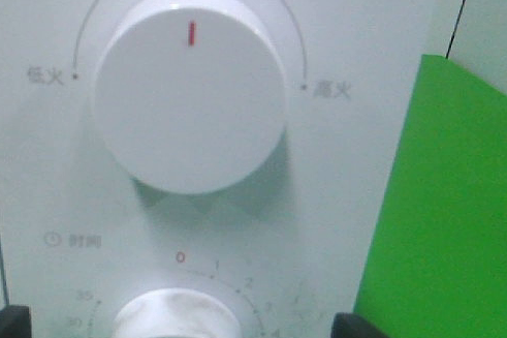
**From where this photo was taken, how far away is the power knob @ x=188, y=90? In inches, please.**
3.6in

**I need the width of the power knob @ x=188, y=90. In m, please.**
0.034m

